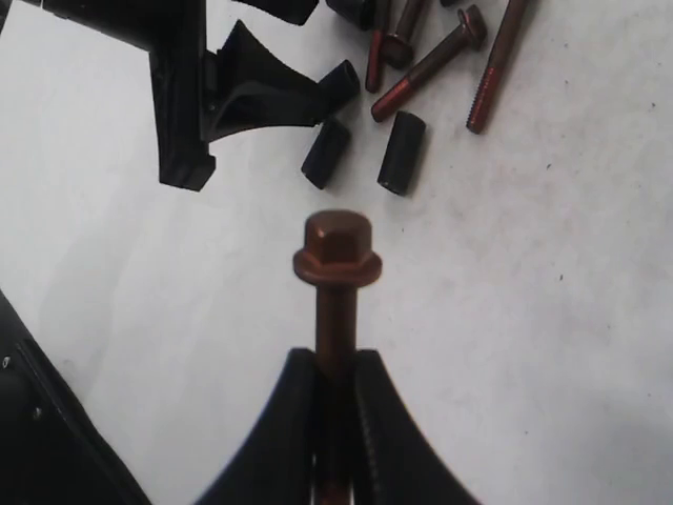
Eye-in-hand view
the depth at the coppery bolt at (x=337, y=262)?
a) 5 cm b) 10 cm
b
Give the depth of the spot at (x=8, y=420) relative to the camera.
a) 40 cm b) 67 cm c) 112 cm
a
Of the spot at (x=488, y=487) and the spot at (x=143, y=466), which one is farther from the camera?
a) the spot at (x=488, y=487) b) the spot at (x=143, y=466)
b
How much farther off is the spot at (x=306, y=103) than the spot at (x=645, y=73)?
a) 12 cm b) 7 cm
b
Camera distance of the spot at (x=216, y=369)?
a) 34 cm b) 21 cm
a
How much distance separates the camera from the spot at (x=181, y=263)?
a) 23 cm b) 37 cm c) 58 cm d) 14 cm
b
